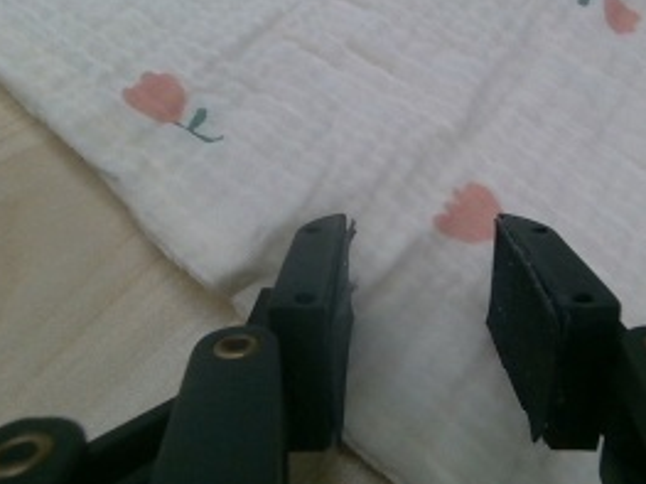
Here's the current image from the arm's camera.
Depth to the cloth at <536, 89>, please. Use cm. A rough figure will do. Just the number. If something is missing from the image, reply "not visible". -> 14
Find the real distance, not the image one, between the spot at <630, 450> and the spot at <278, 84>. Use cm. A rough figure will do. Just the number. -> 10
